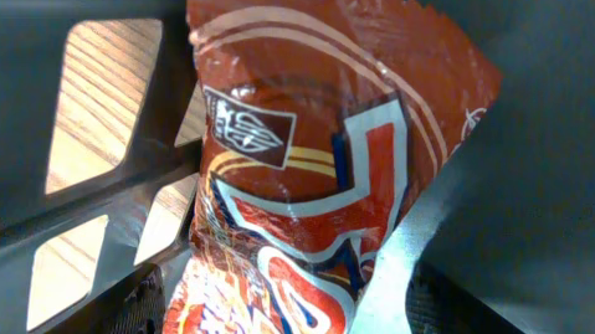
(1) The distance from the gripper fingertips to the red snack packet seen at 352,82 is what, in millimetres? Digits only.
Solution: 61
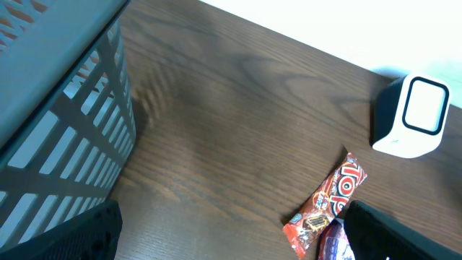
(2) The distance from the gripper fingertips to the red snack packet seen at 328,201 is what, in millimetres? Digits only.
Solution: 298
